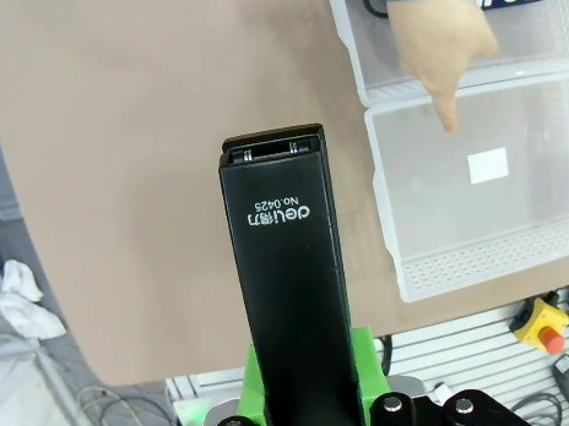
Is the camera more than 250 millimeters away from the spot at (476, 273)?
Yes.
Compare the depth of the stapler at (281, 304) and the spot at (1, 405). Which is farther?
spot at (1, 405)
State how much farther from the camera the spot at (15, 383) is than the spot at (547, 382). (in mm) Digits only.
569
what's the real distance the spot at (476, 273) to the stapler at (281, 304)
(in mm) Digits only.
453
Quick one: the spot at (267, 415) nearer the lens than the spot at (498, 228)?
Yes.
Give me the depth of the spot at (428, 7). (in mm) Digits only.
294
